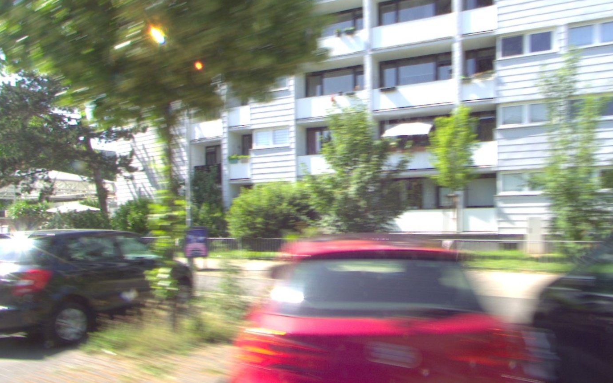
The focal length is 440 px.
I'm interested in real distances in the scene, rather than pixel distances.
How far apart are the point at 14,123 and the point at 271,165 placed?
14.8 m

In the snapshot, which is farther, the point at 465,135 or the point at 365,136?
the point at 365,136

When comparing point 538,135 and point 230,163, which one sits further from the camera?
point 230,163

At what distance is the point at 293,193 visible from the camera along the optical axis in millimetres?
16805

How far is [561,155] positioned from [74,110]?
13717 mm

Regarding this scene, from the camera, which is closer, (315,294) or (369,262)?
(369,262)

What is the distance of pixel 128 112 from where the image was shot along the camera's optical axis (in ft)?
17.9

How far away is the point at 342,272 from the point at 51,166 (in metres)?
25.3

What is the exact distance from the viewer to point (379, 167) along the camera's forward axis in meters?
14.1

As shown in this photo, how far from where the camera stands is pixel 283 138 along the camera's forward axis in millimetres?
22323

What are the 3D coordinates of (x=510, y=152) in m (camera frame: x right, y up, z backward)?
(8.25, 1.54, -17.11)

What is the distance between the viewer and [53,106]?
15.4 ft

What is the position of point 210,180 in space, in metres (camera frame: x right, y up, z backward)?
(-5.05, 0.55, -24.02)

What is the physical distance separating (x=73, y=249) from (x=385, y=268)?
5.23m

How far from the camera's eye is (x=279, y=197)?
16.9m

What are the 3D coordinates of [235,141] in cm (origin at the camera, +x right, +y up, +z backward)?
(-370, 252, -2411)

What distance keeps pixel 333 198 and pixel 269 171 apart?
312 inches

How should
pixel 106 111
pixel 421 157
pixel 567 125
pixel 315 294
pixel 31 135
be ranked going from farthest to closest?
pixel 31 135, pixel 421 157, pixel 567 125, pixel 106 111, pixel 315 294

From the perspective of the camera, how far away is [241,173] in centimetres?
2323

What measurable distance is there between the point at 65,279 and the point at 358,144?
420 inches

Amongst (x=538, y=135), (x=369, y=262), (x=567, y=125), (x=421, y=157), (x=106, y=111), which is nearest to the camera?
(x=369, y=262)

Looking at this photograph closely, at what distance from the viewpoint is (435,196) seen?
19854 millimetres

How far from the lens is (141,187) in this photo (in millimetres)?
30604
